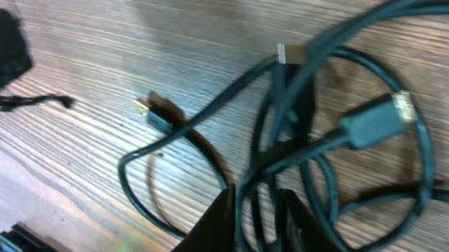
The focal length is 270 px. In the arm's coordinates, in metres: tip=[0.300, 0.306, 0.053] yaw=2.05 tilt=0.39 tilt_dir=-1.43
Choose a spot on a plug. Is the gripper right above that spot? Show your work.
Plug: at (378, 120)
Going straight down, the gripper lands at: (274, 175)
Gap right in the picture ≈ 0.037 m
Gap up in the picture ≈ 0.027 m
Picture right, in the arm's axes = (cos(yaw), sin(yaw)) = (cos(2.05), sin(2.05)) = (-0.461, 0.887)
Picture up, in the arm's axes = (-sin(yaw), cos(yaw)) = (-0.887, -0.461)
Move = gap right × picture right + gap up × picture up = 0.037 × (-0.461, 0.887) + 0.027 × (-0.887, -0.461) = (-0.041, 0.020) m
New position = tip + move = (0.300, 0.306) + (-0.041, 0.020) = (0.259, 0.326) m
Distance to move = √((-0.041)² + 0.020²) = 0.046 m
Lined up (within 0.02 m)? 0.046 ≥ 0.02, so no
